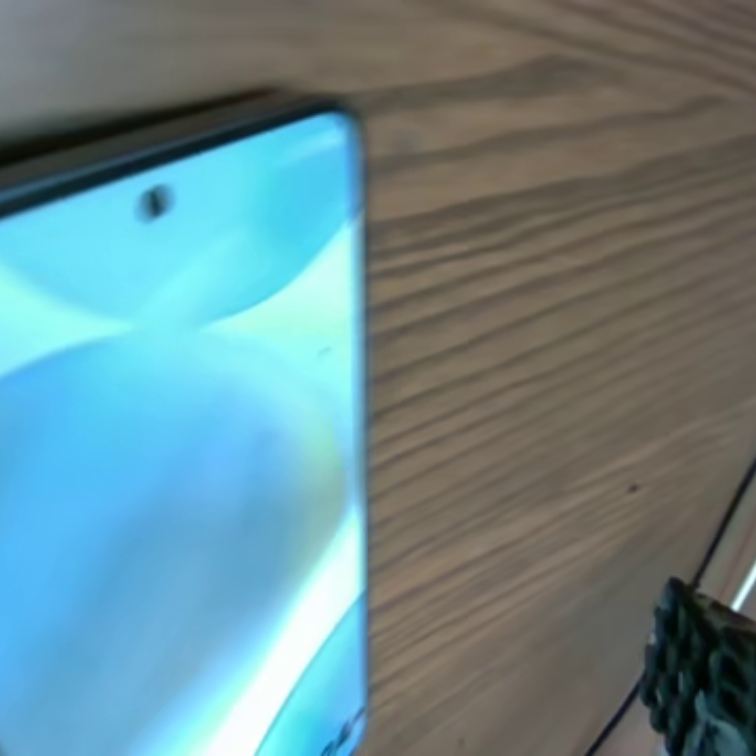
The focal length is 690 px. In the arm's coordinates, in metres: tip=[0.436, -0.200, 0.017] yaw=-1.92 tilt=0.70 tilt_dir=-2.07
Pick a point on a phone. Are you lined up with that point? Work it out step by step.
Phone: pixel (51, 368)
Where the gripper would land if lowered straight down: (252, 543)
Error right in the image ≈ -0.024 m
Error up in the image ≈ 0.041 m
Image right, in the arm's axes = (cos(yaw), sin(yaw)) = (cos(-1.92), sin(-1.92)) = (-0.342, -0.940)
Image up, in the arm's axes = (-sin(yaw), cos(yaw)) = (0.940, -0.342)
Move = error right · image right + error up · image up = -0.024 · (-0.342, -0.940) + 0.041 · (0.940, -0.342) = (0.047, 0.009) m
Target = tip + move = (0.436, -0.200) + (0.047, 0.009) = (0.483, -0.191) m
Distance to move = √(0.047² + 0.009²) = 0.048 m
Lined up (within 0.02 m)? 0.048 ≥ 0.02, so no
